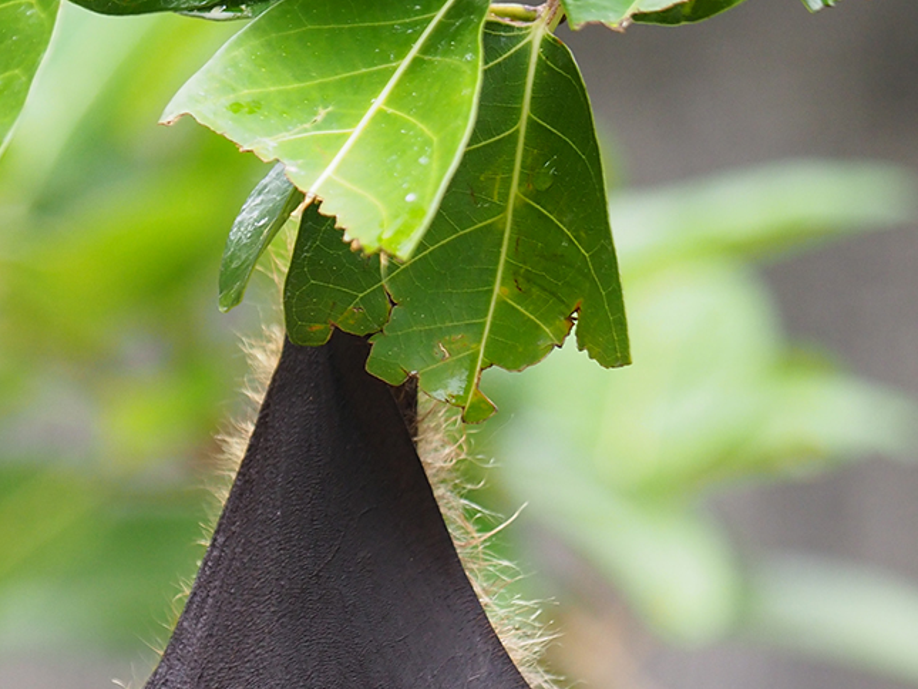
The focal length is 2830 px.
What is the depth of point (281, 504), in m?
0.546
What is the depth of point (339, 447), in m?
0.538
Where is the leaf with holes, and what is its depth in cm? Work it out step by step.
Pixel: (511, 232)
Endpoints: (464, 412), (562, 44)
Size in pixels = sqrt((562 - 464)**2 + (412 - 44)**2) = 381 px
True size ~ 6.2 cm
Distance from the camera = focal length * true size / size in pixels = 2830 * 6.2 / 381 = 46.1 cm
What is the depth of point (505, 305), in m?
0.467
